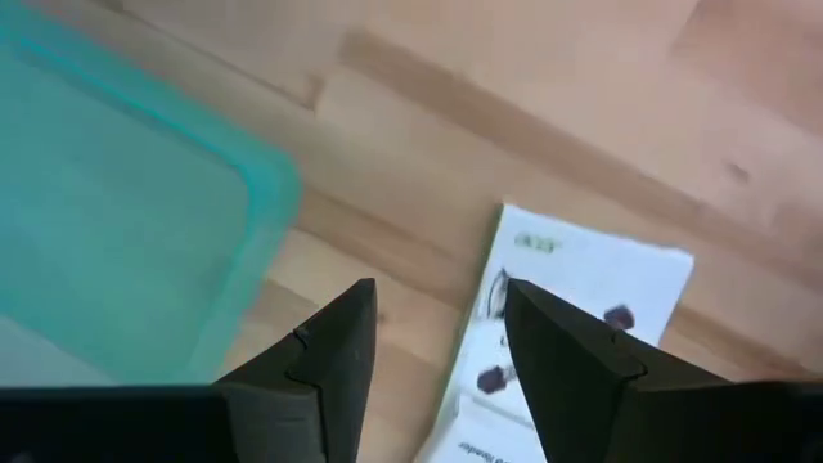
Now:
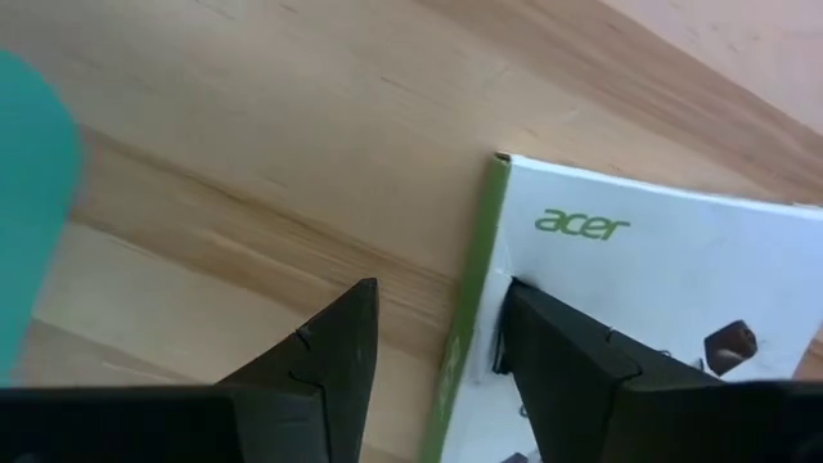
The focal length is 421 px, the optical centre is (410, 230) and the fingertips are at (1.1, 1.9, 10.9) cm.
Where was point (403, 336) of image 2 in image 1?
[441, 293]
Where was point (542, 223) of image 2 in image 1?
[517, 240]
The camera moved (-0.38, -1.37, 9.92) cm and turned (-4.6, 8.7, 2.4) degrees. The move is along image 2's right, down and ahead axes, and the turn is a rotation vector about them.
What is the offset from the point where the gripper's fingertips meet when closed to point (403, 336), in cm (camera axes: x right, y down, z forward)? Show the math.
In image 1: (441, 293)
Lens distortion: small
Corrected for the turn = (441, 293) rotated by (4.6, -8.7, -2.4) degrees = (379, 259)
Parallax in y = 259 − 336 = -77 px
Pixels from centre = 259 − 230 = 29 px
Depth = (focal length × move down − pixels from centre × move ahead) ÷ parallax = (421 × (-1.37) − 29 × 9.92) ÷ (-77) = (-576.77 − 287.68) ÷ (-77) = -864.45 ÷ (-77) = 11.2 cm
Right of the camera = (x − centre x) × depth ÷ focal length = (403 − 410) × 11.2 ÷ 421 = -0.2 cm
Down from the camera = (y − centre y) × depth ÷ focal length = (336 − 230) × 11.2 ÷ 421 = 2.8 cm
From the fingertips = (right, down, depth) − fingertips = (-0.2, 2.8, 11.2) − (1.1, 1.9, 10.9) = (-1.3, 0.9, 0.3) cm
Between the fingers? maybe
